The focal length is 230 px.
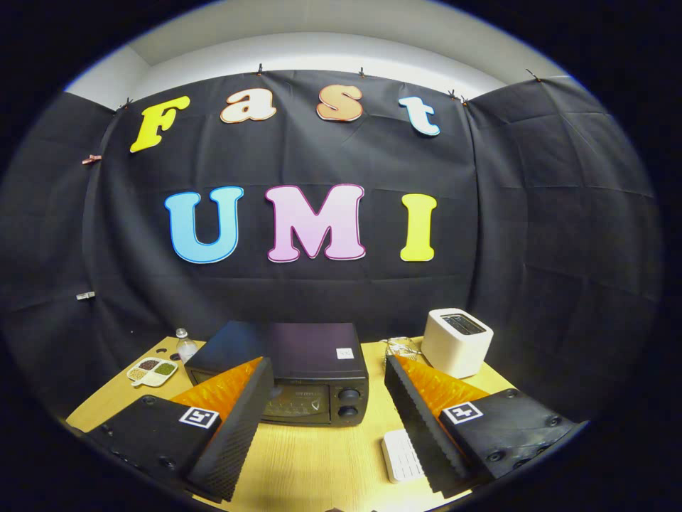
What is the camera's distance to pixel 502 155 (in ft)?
2.731

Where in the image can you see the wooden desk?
(318,463)

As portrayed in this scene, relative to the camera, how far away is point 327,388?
320 mm

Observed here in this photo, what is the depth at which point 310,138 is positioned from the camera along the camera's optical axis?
0.785m

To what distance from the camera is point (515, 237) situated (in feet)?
2.799

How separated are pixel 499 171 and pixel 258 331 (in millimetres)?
1234

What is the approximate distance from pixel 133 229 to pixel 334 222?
808 millimetres

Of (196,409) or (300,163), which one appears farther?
(300,163)

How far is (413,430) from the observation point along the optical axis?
0.244ft

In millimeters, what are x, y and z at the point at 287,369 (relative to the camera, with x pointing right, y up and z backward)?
(-87, -217, -338)

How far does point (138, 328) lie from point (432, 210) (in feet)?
4.562

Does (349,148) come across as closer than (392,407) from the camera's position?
No

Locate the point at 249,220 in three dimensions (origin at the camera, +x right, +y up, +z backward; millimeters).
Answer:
(-324, 148, -781)

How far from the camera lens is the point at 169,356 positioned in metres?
0.553

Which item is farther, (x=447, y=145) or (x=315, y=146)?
(x=447, y=145)

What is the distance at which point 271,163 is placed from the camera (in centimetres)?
76.7

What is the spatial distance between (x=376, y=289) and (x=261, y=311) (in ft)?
1.481

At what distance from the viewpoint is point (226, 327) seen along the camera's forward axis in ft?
1.581
